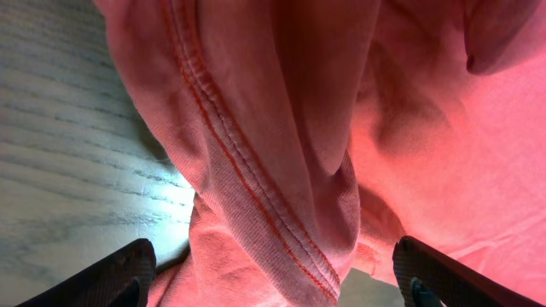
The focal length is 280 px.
Prompt: Could you work out the full three-part move from my fingertips to the red cloth seen at (344, 114)?
1. 2.3 centimetres to the left, 4.4 centimetres down and 1.6 centimetres forward 2. 2.3 centimetres to the right, 4.4 centimetres down and 1.6 centimetres forward 3. 2.3 centimetres to the right, 4.4 centimetres up and 1.6 centimetres forward 4. 2.3 centimetres to the left, 4.4 centimetres up and 1.6 centimetres forward
Response: 3

